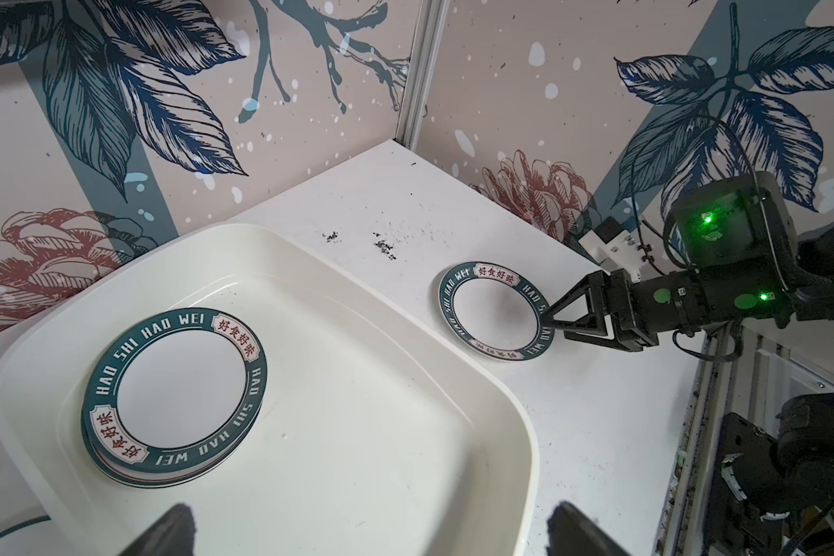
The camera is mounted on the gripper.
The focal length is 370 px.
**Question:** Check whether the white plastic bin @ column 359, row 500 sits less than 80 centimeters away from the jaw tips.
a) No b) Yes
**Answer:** b

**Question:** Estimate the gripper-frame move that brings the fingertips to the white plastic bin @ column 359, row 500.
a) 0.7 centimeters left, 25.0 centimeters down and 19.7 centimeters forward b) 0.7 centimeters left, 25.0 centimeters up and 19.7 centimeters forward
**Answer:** a

